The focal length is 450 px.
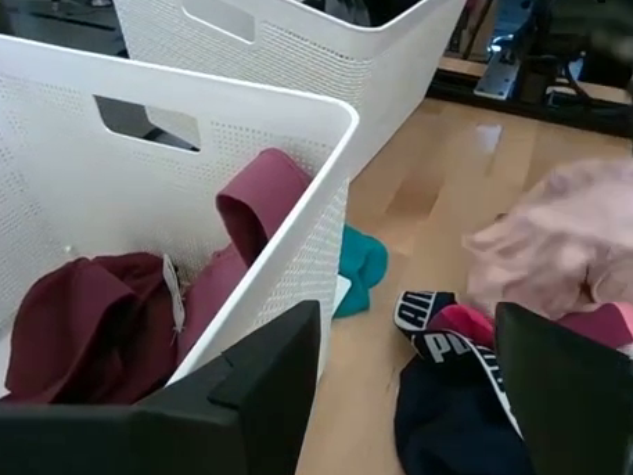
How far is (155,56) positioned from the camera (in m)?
0.476

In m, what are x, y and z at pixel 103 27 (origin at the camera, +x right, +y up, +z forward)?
(-1.537, 1.525, 3.395)

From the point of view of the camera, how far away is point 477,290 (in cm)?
40.1

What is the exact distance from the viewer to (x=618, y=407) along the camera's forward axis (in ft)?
0.185

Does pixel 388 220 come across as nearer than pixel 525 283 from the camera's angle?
No

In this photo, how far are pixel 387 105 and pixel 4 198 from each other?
0.357 metres

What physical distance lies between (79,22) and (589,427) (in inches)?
163.56

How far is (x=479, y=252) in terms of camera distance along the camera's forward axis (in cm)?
41.2

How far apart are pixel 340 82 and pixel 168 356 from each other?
0.249m

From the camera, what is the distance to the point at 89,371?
0.280 m

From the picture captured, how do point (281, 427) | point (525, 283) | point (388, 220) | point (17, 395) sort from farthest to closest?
point (388, 220), point (525, 283), point (17, 395), point (281, 427)

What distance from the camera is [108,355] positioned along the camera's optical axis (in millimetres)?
286

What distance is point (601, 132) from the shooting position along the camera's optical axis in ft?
2.046

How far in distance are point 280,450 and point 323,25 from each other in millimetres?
335

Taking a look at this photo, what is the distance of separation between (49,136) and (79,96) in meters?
0.057

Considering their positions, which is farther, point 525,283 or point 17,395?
point 525,283

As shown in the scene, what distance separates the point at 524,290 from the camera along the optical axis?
0.375 meters

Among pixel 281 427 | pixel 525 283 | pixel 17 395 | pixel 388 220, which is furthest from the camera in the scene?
pixel 388 220

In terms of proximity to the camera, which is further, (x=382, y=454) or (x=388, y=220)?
(x=388, y=220)

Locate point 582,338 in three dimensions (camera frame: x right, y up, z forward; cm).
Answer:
(4.8, -1.8, 7.7)

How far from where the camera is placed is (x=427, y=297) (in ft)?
1.241

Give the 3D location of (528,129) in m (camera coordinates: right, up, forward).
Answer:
(0.310, 0.158, 0.631)

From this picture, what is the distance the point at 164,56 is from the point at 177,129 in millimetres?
90
